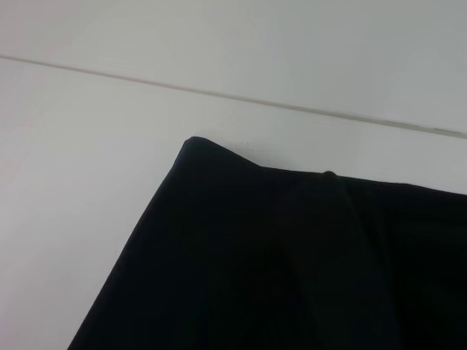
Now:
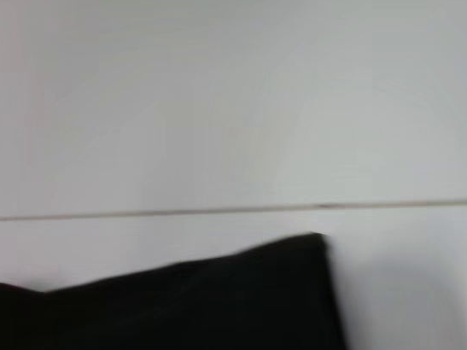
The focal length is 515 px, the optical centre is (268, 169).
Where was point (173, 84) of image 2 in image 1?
out of view
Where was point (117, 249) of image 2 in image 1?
[352, 152]
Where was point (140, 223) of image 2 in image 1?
[381, 129]
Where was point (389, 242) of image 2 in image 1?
out of view
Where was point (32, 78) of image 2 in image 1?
out of view
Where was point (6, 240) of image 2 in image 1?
[224, 114]
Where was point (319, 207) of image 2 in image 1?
out of view
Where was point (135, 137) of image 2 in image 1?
[376, 31]
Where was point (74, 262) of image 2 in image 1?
[301, 154]
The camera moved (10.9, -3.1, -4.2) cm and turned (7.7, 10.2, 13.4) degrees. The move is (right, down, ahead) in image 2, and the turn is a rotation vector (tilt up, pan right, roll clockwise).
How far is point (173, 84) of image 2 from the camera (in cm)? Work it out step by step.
Match in image 1: out of view, so can't triangulate
Depth by eye ≈ 49.4 cm
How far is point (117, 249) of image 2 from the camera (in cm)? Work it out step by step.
Match in image 1: (352, 152)
Lens distortion: small
Corrected for the turn = (352, 152) rotated by (-7.7, -10.2, -13.4) degrees = (262, 213)
Shift in x = 262 - 117 = 145 px
Pixels from centre = 262 - 268 = -6 px
Depth = (focal length * move right - pixels from centre * move ahead) / shift = (515 * 10.9 - (-6) * (-4.2)) / 145 = (5613.5 - 25.2) / 145 = 5588.3 / 145 = 38.5 cm
